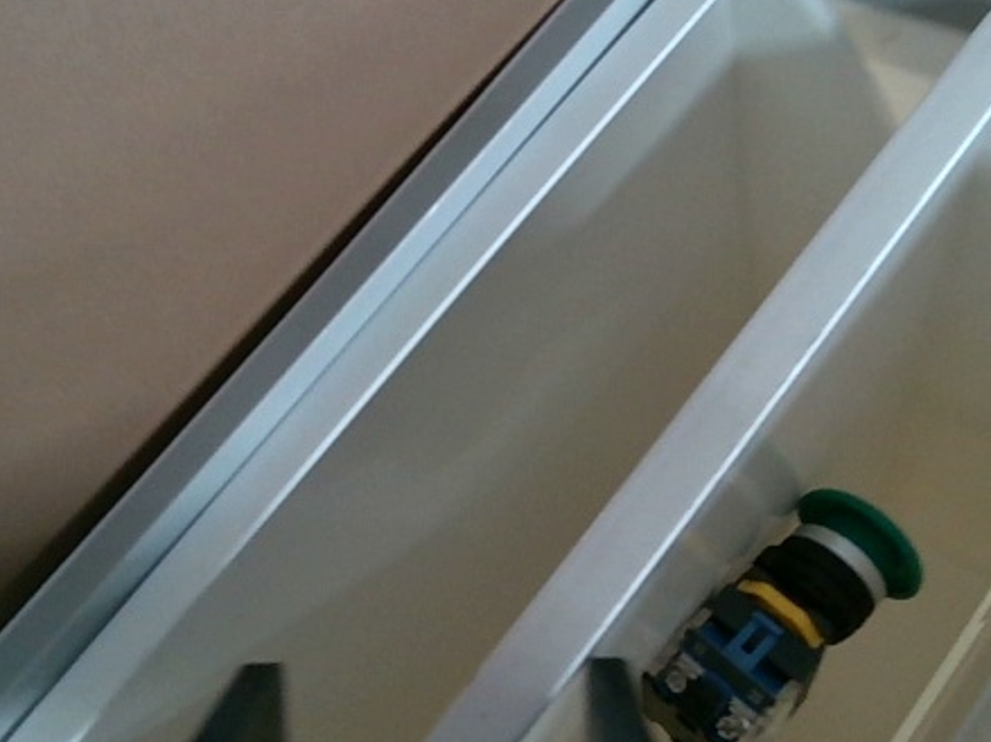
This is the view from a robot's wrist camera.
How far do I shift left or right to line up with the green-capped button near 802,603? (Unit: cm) Best guess: 9.2 cm to the right.
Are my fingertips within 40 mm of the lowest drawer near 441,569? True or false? False
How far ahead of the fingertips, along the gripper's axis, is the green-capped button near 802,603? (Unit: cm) 6.5 cm more.
